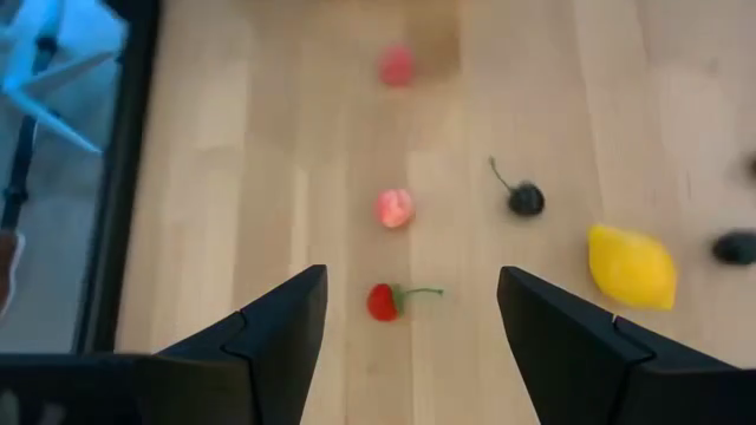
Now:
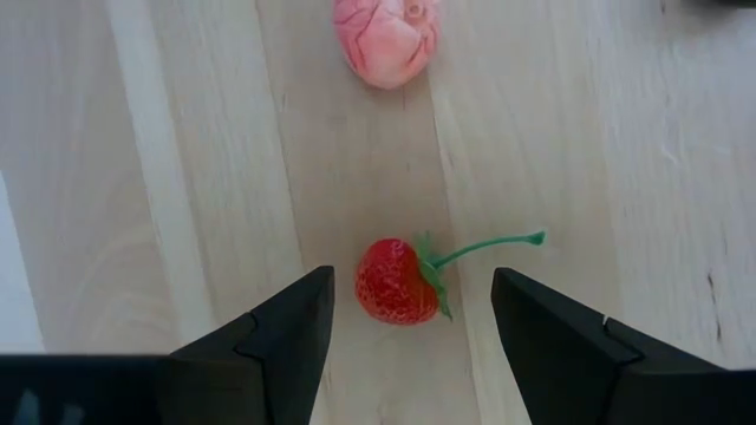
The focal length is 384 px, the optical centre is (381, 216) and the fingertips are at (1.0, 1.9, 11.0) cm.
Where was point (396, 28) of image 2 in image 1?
[396, 210]
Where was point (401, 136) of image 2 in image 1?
[394, 246]
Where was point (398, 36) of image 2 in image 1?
[394, 211]
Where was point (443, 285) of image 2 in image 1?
[404, 306]
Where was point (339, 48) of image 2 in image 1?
[376, 211]
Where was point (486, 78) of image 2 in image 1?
[431, 229]
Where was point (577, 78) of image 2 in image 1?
[470, 232]
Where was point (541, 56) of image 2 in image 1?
[456, 223]
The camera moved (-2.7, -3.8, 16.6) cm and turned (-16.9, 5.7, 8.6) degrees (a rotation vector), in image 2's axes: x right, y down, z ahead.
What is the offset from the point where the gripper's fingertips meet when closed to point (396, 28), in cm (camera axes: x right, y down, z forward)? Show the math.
Same point in image 1: (396, 210)
Lens distortion: small
Corrected for the turn = (396, 210) rotated by (16.9, -5.7, -8.6) degrees = (347, 94)
Disparity in y = 94 − 28 = 66 px
Pixels from centre = 94 − 216 = -122 px
Depth = (focal length × move down − pixels from centre × move ahead) / disparity = (384 × (-3.8) − (-122) × 16.6) / 66 = (-1459.2 − (-2025.2)) / 66 = 566 / 66 = 8.6 cm
Right of the camera = (x − centre x) × depth / focal length = (396 − 381) × 8.6 / 384 = 0.3 cm
Down from the camera = (y − centre y) × depth / focal length = (28 − 216) × 8.6 / 384 = -4.2 cm
Offset = (right, down, depth) − fingertips = (0.3, -4.2, 8.6) − (1.0, 1.9, 11.0) = (-0.7, -6.1, -2.4) cm
Is that point where the fingertips would close? no
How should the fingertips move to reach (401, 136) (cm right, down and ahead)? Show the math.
Same point in image 1: (394, 246)
Lens distortion: small
Corrected for the turn = (394, 246) rotated by (16.9, -5.7, -8.6) degrees = (351, 132)
Disparity in x = 351 − 401 = -50 px
Pixels from centre = 351 − 381 = -30 px
Depth = (focal length × move right − pixels from centre × move ahead) / disparity = (384 × (-2.7) − (-30) × 16.6) / (-50) = (-1036.8 − (-498)) / (-50) = -538.8 / (-50) = 10.8 cm
Right of the camera = (x − centre x) × depth / focal length = (401 − 381) × 10.8 / 384 = 0.6 cm
Down from the camera = (y − centre y) × depth / focal length = (136 − 216) × 10.8 / 384 = -2.2 cm
Offset = (right, down, depth) − fingertips = (0.6, -2.2, 10.8) − (1.0, 1.9, 11.0) = (-0.4, -4.1, -0.2) cm
Is that point where the fingertips would close? no
